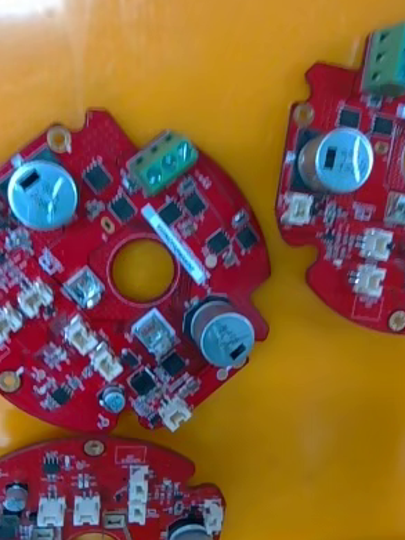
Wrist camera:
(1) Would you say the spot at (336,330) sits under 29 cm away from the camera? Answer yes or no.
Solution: yes
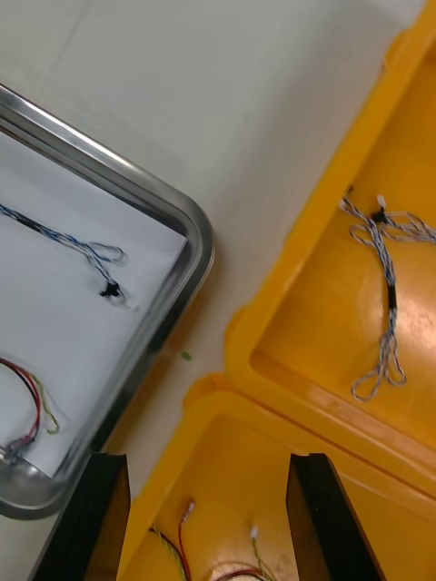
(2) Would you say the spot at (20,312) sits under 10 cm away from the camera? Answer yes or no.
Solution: no
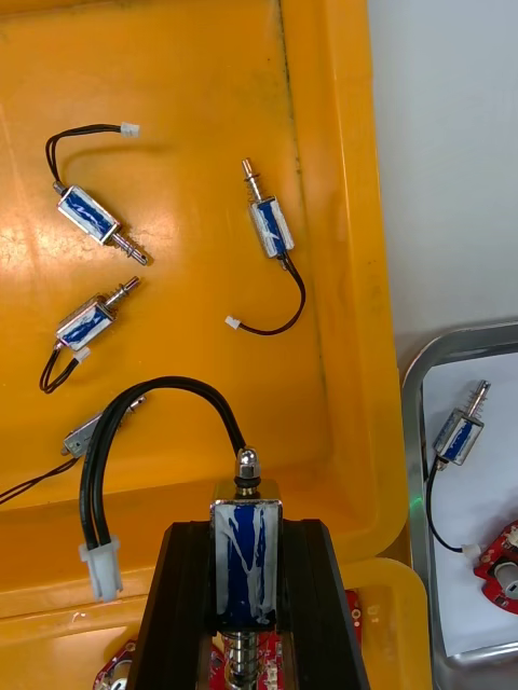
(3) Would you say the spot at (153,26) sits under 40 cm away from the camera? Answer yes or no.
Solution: yes
